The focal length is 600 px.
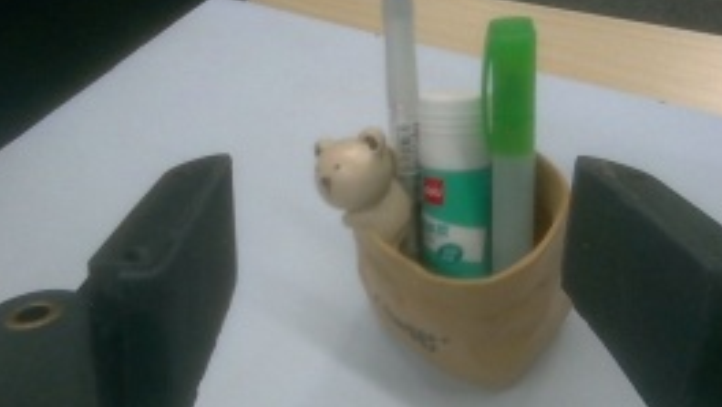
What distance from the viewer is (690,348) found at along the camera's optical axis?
0.240ft

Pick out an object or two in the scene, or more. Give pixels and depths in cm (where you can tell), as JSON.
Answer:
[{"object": "clear pen", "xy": [397, 55]}, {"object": "cup", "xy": [471, 301], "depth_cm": 19.3}, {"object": "white-and-teal glue stick", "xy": [455, 187], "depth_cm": 21.0}, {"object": "green marker", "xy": [510, 137], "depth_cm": 18.9}]

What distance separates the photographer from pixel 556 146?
1.049 feet

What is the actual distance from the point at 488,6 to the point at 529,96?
311mm

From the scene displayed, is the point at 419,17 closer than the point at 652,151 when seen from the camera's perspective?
No

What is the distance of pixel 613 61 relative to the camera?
15.15 inches

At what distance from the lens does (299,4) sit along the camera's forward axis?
0.529m

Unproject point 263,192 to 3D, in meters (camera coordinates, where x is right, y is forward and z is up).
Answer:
(-0.057, 0.348, 0.007)

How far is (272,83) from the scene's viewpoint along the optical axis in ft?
1.378

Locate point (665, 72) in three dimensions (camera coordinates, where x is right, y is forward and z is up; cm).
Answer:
(19.0, 36.8, 8.2)

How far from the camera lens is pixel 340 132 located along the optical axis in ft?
1.208

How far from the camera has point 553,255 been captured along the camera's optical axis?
195 millimetres

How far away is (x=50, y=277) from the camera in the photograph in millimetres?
340

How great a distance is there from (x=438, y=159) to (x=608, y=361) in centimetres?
10.9

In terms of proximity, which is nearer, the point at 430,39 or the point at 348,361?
the point at 348,361

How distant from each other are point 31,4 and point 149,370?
1159mm

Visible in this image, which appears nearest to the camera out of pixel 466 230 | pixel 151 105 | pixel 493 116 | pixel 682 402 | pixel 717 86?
pixel 682 402

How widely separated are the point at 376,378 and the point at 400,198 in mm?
89
